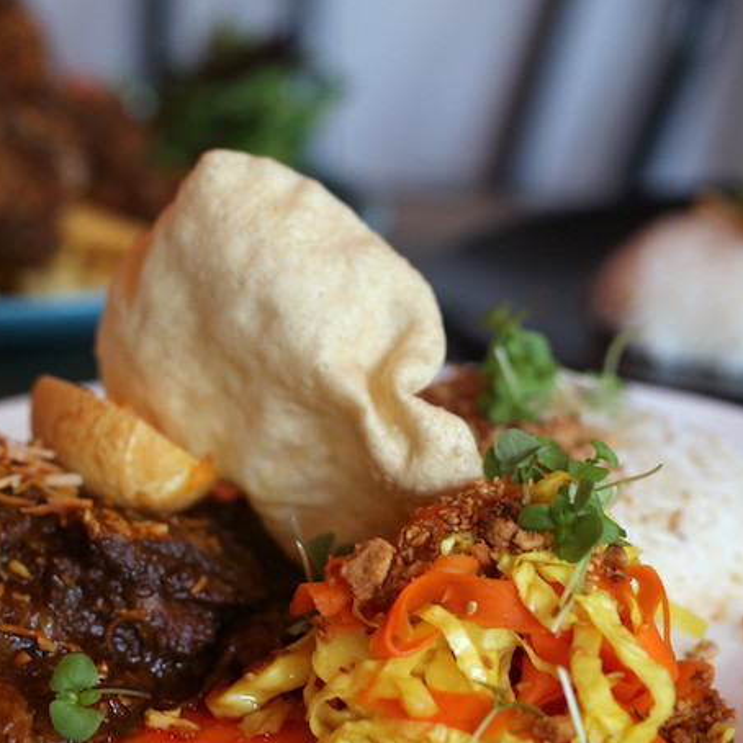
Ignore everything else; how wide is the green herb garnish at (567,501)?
approx. 31 mm
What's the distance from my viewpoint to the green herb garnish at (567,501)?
approx. 528 mm
